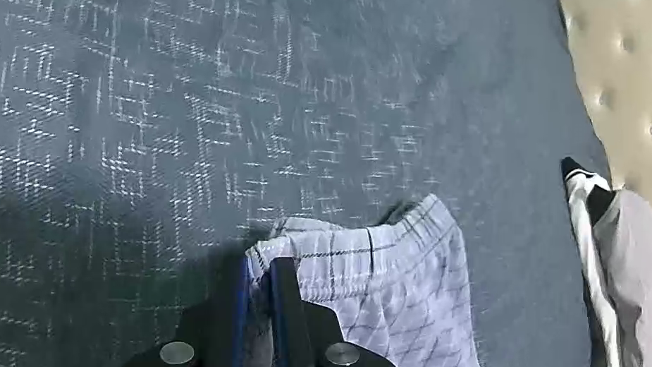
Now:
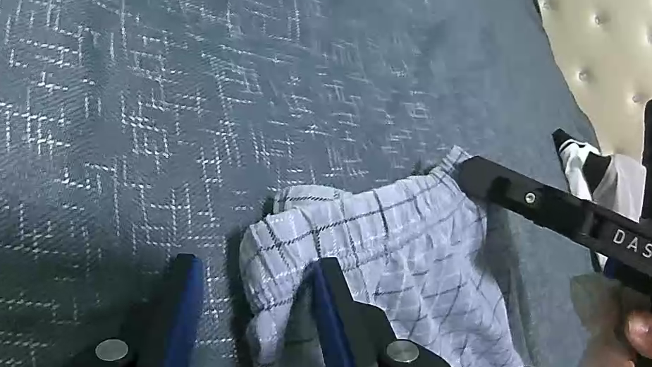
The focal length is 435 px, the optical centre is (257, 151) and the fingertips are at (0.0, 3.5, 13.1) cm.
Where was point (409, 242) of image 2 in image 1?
[385, 287]
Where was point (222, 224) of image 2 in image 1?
[188, 258]
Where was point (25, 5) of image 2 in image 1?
[20, 53]
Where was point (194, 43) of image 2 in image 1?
[180, 85]
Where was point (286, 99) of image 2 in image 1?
[265, 140]
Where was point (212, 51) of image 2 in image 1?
[196, 92]
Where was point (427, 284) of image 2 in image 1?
[395, 323]
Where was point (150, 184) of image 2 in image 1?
[124, 222]
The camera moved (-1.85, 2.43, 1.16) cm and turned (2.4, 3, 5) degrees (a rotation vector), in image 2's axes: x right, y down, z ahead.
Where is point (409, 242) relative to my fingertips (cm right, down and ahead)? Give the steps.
In image 1: (385, 287)
Lens distortion: small
Without the rotation = (385, 287) rotated by (-2.4, -3, -5) degrees = (374, 294)
Parallax in y = 294 - 242 = 52 px
Pixels from centre = 294 - 151 = 143 px
Depth = (focal length * move down - pixels from centre * move ahead) / parallax = (435 * 2.43 - 143 * 1.16) / 52 = (1057.05 - 165.88) / 52 = 891.17 / 52 = 17.1 cm
Right of the camera ~ 6.4 cm
Down from the camera ~ 3.8 cm
Offset = (right, down, depth) - fingertips = (6.4, 3.8, 17.1) - (0.0, 3.5, 13.1) = (6.4, 0.3, 4.0) cm
Between the fingers? no
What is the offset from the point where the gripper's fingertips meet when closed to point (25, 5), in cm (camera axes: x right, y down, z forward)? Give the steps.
In image 1: (20, 53)
Lens distortion: too large to triangulate
Depth ~ 11.5 cm
Right of the camera ~ -7.2 cm
Down from the camera ~ -4.5 cm
Offset = (right, down, depth) - fingertips = (-7.2, -4.5, 11.5) - (0.0, 3.5, 13.1) = (-7.2, -8.0, -1.6) cm
Between the fingers? no
